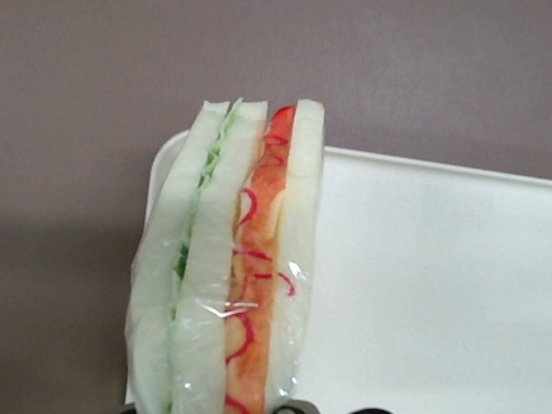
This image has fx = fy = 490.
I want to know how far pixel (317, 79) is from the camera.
about 13.3 inches
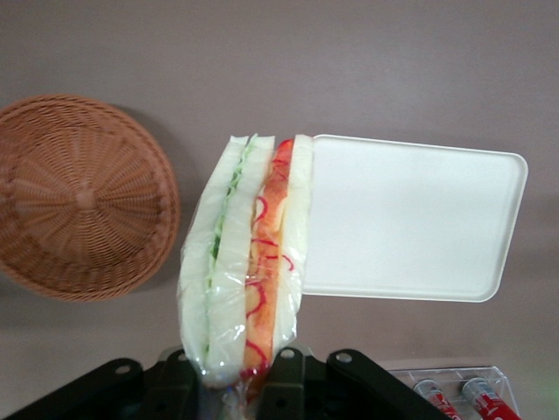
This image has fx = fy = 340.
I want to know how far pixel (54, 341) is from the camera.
about 22.6 inches
